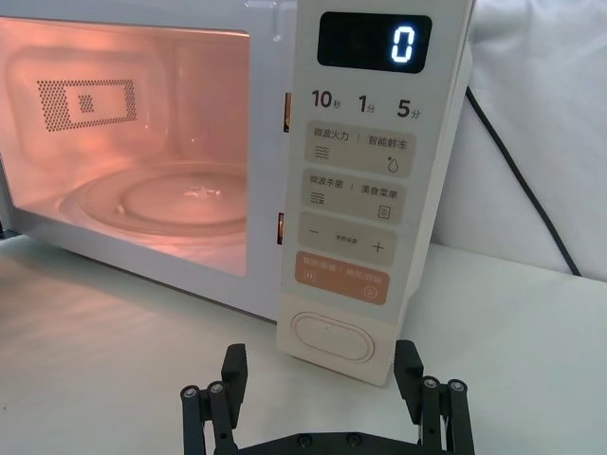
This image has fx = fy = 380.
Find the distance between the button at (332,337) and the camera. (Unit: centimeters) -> 25.2 centimeters
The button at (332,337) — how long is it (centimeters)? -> 5.8 centimeters
